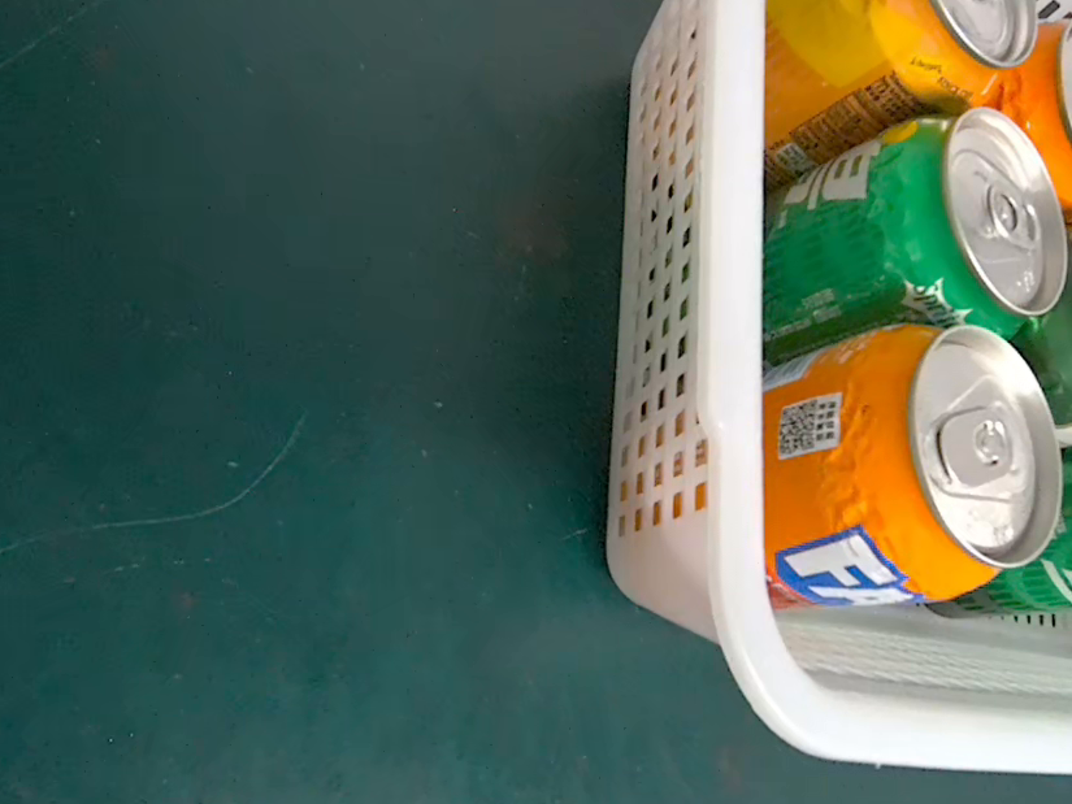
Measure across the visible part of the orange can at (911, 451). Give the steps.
True size ≈ 6.1 cm
Endpoints: (907, 325), (916, 601)
Size in pixels = √((916 - 907)² + (601 - 325)²) = 276 px
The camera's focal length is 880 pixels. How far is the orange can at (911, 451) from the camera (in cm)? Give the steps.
Depth = focal length · true size / size in pixels = 880 · 6.1 / 276 = 19.4 cm
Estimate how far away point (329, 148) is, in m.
0.260
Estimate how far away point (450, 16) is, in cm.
29.1
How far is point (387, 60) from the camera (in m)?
0.276
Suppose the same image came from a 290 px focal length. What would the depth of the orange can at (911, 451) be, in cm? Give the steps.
Depth = focal length · true size / size in pixels = 290 · 6.1 / 276 = 6.4 cm
